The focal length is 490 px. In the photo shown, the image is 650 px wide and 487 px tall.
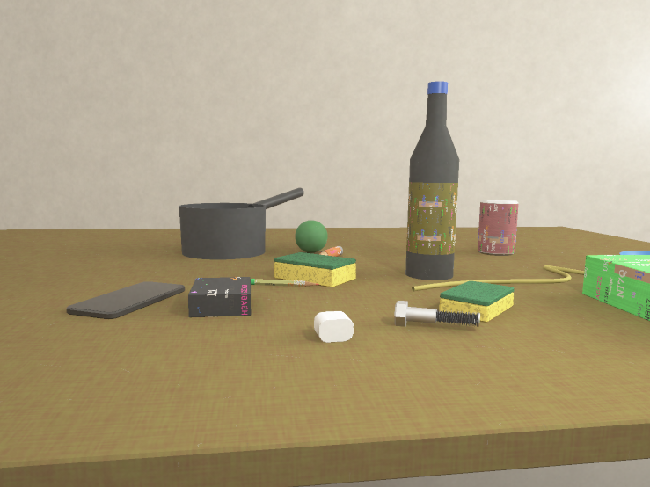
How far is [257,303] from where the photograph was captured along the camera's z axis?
2.015 ft

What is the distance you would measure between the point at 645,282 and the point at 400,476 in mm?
423

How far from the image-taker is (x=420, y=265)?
76.2 cm

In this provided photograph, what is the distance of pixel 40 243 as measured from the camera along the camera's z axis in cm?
107.6

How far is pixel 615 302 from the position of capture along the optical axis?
2.020ft

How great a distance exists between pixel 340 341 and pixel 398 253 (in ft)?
1.79

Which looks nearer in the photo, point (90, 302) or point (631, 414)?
point (631, 414)

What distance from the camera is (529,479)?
4.810 feet

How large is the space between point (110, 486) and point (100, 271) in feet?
1.88

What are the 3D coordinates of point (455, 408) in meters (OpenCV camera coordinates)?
(0.093, 0.118, 0.347)

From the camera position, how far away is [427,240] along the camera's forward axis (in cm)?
75.3

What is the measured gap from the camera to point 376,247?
1081 mm

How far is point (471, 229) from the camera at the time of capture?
56.37 inches

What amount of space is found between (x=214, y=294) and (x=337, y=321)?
0.521 feet

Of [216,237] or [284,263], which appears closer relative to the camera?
[284,263]

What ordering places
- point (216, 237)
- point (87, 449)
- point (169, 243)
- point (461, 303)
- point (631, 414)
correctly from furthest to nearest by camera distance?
point (169, 243), point (216, 237), point (461, 303), point (631, 414), point (87, 449)

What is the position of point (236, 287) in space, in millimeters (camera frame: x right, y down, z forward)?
(-106, 53, 581)
